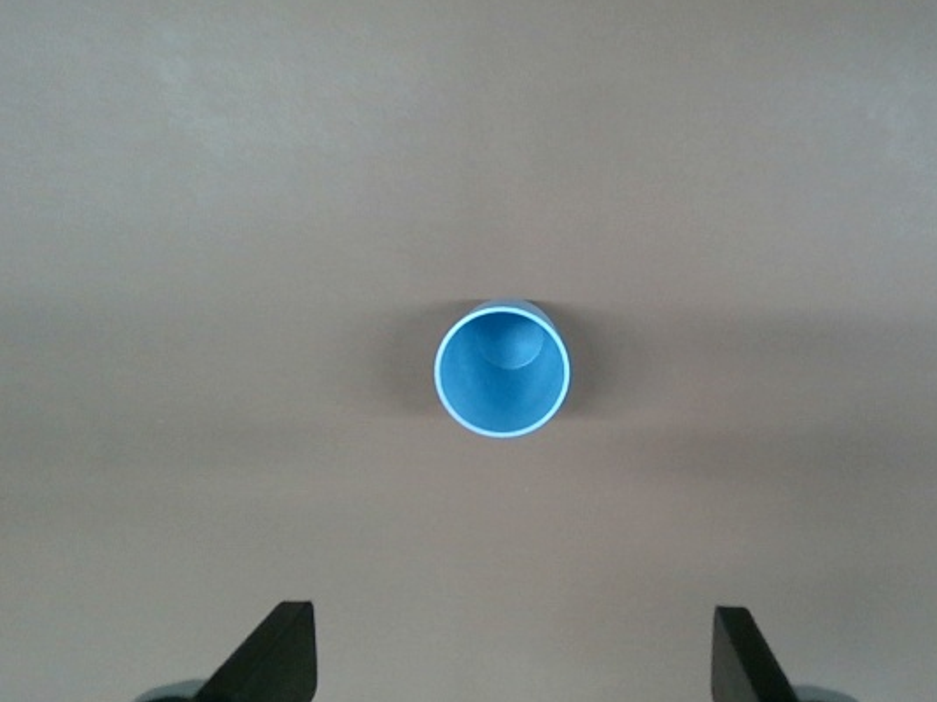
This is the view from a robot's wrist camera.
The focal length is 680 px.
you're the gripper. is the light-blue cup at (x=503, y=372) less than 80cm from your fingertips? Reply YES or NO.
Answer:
YES
